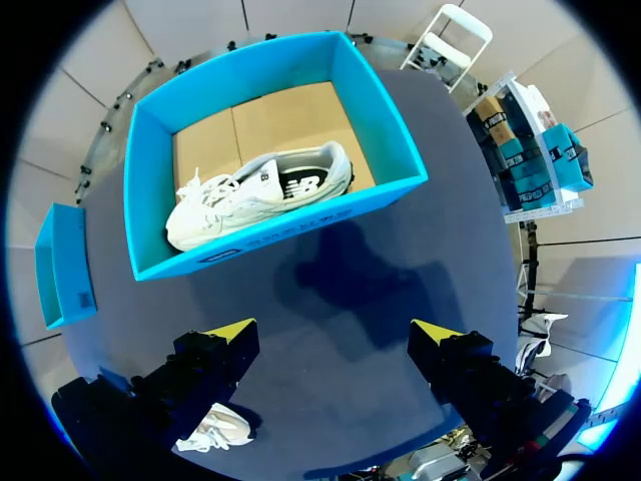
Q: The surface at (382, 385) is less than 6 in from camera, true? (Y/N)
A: N
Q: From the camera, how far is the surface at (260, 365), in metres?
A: 0.317 m
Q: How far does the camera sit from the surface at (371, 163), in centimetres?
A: 33.2 cm
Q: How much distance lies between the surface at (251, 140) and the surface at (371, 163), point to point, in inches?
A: 8.5 in
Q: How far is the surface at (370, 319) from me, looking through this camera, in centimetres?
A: 34.3 cm
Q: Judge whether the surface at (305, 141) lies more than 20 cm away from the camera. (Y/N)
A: Y
